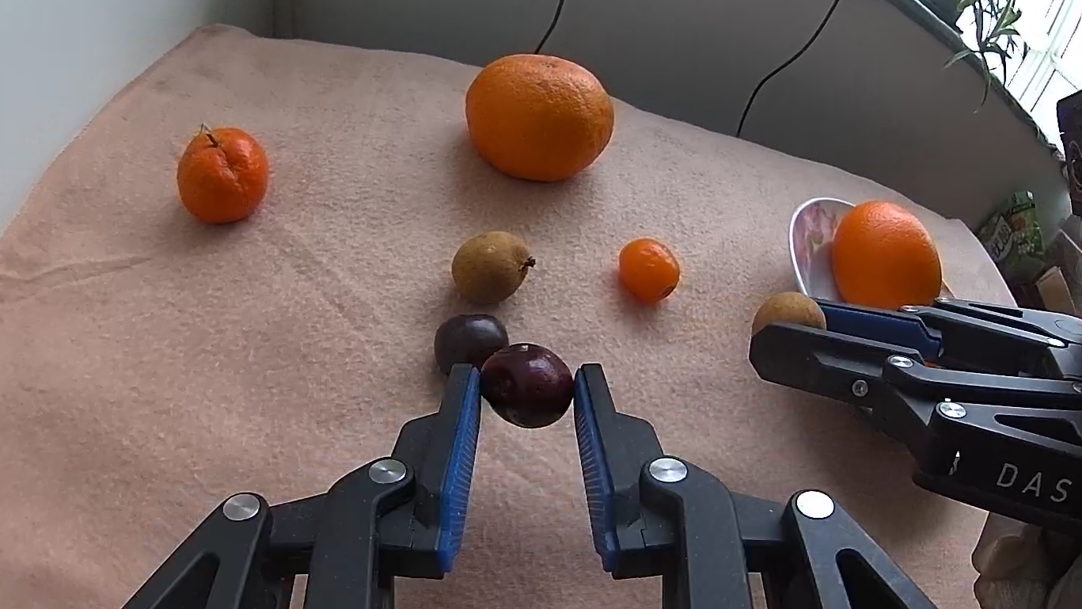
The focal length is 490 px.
<question>Would the large orange at (538, 114) go between two walls 40 millimeters apart? Write 1 for yes and 0 for no.</question>
<answer>0</answer>
